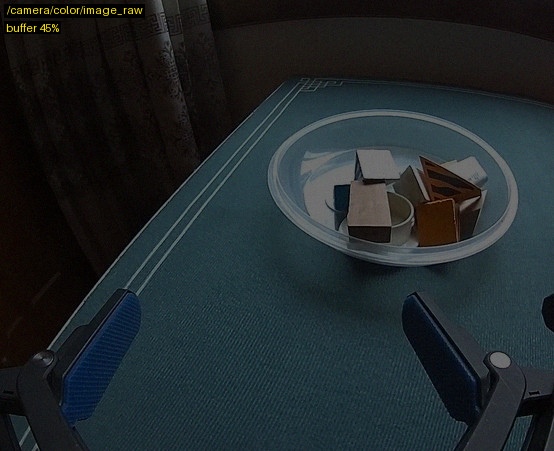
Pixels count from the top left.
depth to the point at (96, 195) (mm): 842
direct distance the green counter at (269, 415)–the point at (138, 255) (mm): 176
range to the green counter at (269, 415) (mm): 147
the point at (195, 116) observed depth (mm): 705
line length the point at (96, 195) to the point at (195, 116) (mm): 423
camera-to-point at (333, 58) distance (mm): 570
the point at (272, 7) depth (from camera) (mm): 539
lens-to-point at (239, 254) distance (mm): 242
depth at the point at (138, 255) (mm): 253
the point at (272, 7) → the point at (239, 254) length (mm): 566
